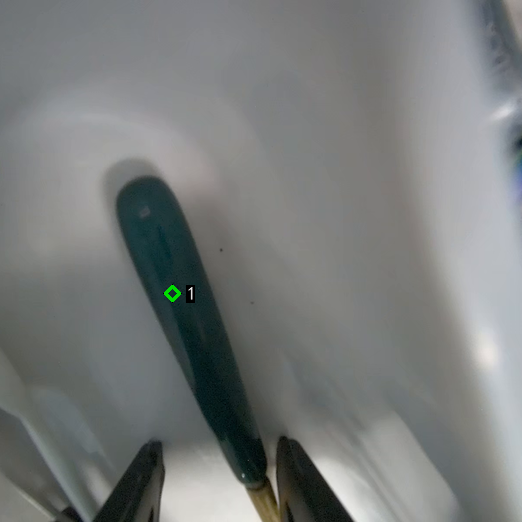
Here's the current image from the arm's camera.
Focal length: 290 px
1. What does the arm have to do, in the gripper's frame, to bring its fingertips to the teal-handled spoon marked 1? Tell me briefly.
12 mm left, 51 mm up and 1 mm forward in the gripper frame.
